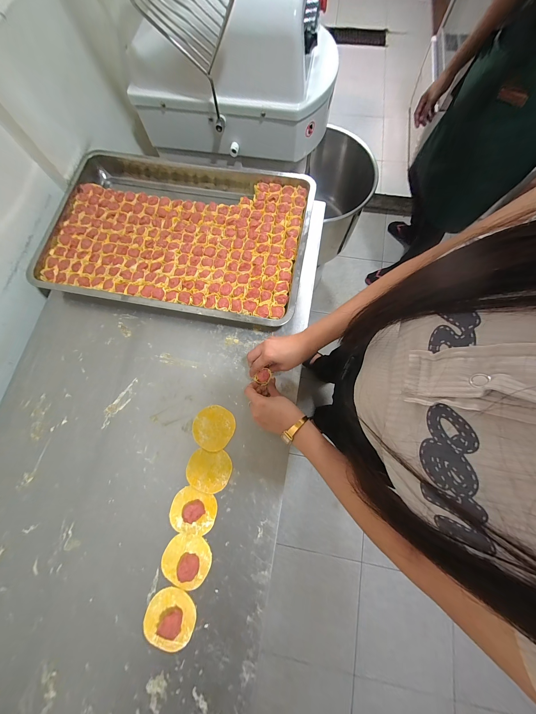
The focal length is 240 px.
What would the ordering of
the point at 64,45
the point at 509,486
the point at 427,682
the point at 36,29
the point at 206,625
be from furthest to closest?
the point at 427,682 > the point at 64,45 > the point at 36,29 > the point at 206,625 > the point at 509,486

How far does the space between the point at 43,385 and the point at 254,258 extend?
515 millimetres

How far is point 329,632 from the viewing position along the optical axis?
989 millimetres

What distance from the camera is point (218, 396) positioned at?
1.587 feet

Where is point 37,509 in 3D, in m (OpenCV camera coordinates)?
(-0.418, 0.278, 0.433)

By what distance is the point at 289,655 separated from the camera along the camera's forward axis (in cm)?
95.8

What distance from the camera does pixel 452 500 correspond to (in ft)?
0.49

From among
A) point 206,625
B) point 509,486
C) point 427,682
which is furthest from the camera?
point 427,682

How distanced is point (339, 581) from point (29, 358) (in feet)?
4.50

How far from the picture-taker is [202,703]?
359 millimetres

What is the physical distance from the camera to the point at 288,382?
488mm

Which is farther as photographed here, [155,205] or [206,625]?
[155,205]

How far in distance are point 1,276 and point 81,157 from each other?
338 millimetres

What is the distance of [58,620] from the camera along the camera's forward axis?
0.38m

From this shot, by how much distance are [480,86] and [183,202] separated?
32.45 inches

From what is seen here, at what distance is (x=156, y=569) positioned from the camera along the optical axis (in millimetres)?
410

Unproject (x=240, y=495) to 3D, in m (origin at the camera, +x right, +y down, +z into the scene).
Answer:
(-0.051, 0.252, 0.435)

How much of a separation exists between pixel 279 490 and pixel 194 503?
0.511 feet

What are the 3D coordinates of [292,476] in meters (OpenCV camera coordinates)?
(0.116, 0.566, 1.134)

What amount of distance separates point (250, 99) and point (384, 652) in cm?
192.3

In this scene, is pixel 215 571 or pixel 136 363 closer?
pixel 215 571

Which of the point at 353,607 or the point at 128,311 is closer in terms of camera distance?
the point at 128,311

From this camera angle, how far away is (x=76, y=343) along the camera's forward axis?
514 mm
